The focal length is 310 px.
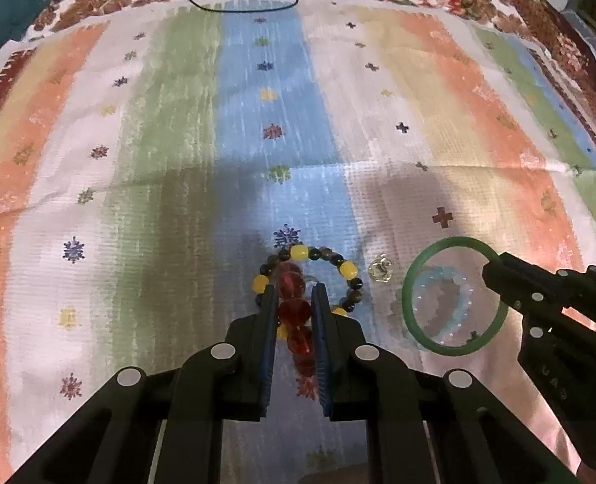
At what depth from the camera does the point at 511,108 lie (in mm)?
360

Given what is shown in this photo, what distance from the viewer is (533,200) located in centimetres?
28.5

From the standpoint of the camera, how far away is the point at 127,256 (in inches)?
8.65

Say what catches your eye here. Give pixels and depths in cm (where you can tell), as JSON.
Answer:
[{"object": "striped cloth", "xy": [140, 141], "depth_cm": 26.8}, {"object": "red bead bracelet", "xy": [296, 315]}, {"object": "bangle", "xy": [409, 282]}, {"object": "pale blue bead bracelet", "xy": [447, 295]}, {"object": "yellow-and-dark bead bracelet", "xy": [327, 254]}]

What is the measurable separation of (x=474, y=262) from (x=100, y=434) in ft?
0.936

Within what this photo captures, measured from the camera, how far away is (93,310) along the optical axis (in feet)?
0.647

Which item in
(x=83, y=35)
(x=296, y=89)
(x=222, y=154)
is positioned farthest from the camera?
(x=83, y=35)

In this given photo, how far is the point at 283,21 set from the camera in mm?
379

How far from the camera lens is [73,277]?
204 millimetres

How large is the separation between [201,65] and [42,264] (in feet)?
0.954

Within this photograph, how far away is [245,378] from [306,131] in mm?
262

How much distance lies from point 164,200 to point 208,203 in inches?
1.59

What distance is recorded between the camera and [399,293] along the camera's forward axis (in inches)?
9.08

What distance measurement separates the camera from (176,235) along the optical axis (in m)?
0.234

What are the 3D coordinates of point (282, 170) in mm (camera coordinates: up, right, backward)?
(63, -14, -267)

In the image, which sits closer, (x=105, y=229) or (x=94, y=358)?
(x=94, y=358)

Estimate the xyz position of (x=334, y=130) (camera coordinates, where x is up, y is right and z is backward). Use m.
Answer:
(0.112, 0.037, -0.291)

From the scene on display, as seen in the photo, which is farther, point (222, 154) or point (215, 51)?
point (215, 51)
